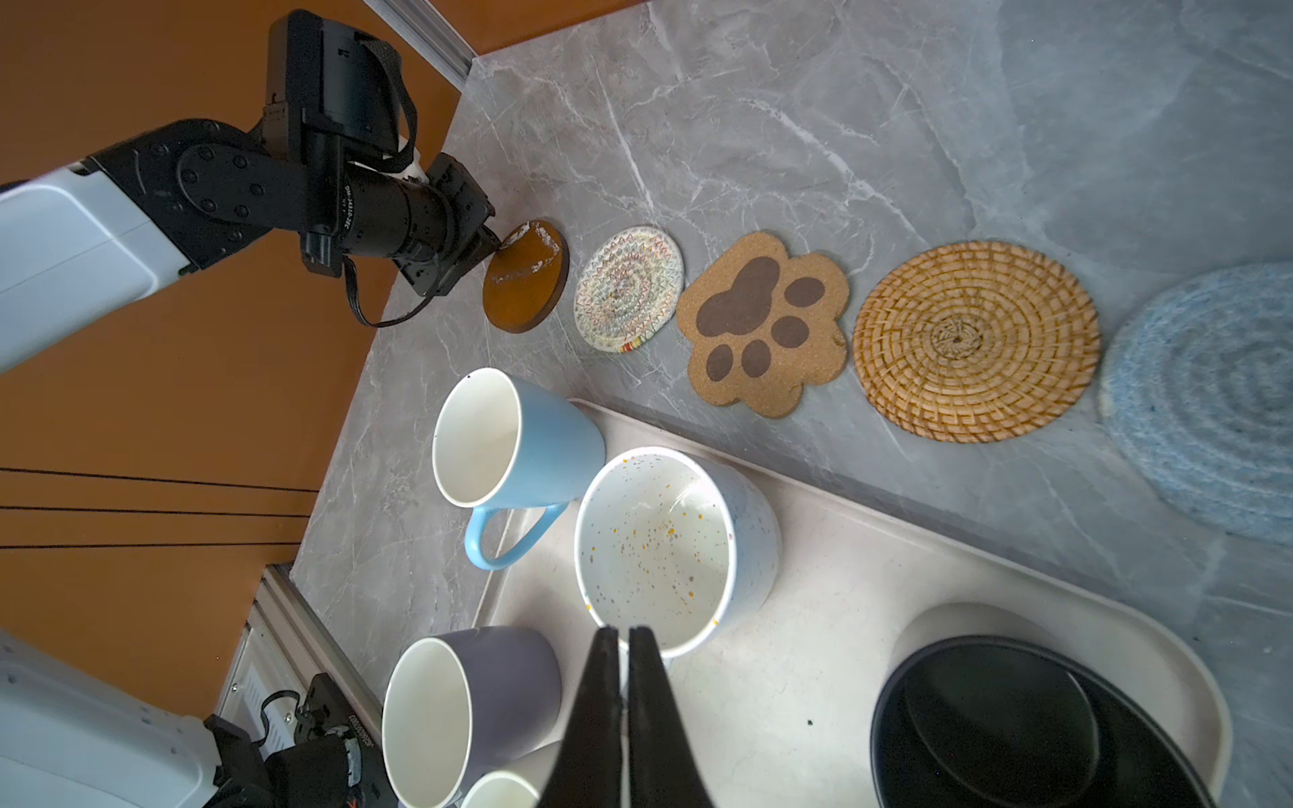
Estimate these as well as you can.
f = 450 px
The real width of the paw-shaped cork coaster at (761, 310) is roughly 0.11 m.
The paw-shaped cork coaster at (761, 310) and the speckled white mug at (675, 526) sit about 0.15 m from each other.
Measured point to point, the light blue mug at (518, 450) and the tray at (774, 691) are 0.19 m apart.
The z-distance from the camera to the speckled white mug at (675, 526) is 0.30 m.
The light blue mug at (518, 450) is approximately 0.11 m in width.
